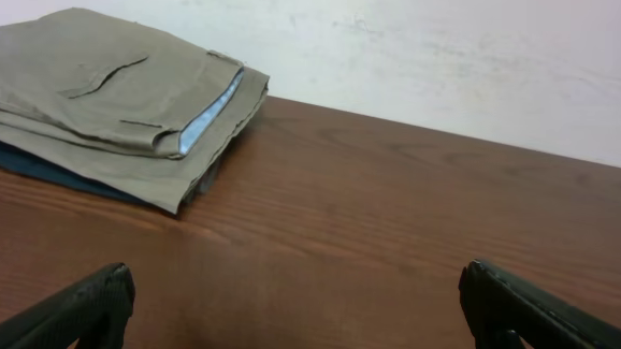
the dark blue garment @ [16, 156] left-right offset from the gripper axis ... 10.2 in to the left
gripper advance to level with the pale blue lining strip @ [206, 115] ... 11.4 in
hand lateral shift for the pale blue lining strip @ [206, 115] ... 3.9 in to the left
remaining gripper advance to the dark blue garment @ [16, 156] ... 8.5 in
